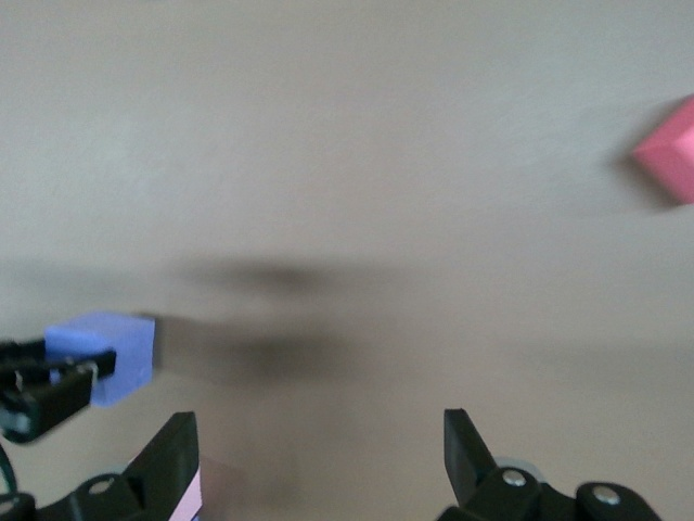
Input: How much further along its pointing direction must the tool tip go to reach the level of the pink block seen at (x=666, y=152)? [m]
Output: 0.138 meters
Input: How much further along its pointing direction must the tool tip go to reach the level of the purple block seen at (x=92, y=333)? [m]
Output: 0.180 meters
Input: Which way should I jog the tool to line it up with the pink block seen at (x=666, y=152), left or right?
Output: right
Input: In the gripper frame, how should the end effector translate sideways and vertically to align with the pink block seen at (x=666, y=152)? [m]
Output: 0.232 meters right, then 0.121 meters up
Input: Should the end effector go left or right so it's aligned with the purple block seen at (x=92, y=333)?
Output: left
